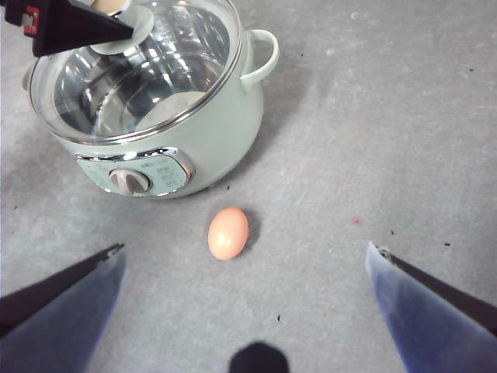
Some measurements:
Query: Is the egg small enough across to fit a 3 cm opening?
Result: no
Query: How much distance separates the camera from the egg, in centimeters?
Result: Looks like 36.7 cm.
